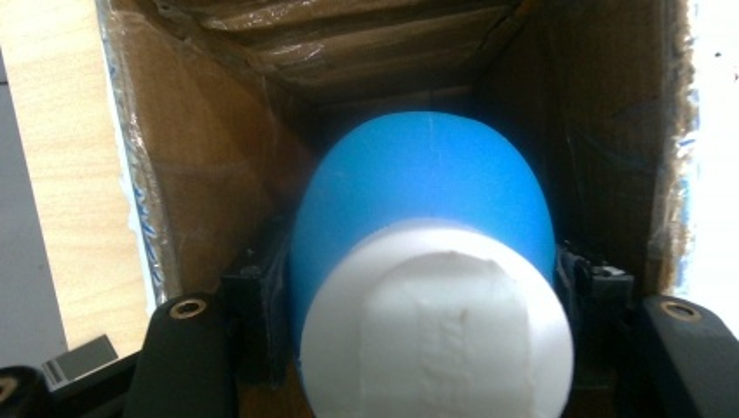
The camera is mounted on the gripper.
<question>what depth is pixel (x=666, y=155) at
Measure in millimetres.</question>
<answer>roughly 67 millimetres</answer>
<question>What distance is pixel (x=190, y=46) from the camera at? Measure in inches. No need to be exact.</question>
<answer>roughly 4 inches</answer>
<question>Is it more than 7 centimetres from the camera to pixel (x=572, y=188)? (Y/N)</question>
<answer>Y</answer>
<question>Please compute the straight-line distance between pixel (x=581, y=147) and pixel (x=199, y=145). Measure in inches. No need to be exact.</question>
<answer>roughly 4 inches</answer>
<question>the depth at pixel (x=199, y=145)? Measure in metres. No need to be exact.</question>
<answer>roughly 0.09 metres</answer>
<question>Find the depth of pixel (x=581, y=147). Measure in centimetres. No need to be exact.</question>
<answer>roughly 10 centimetres</answer>
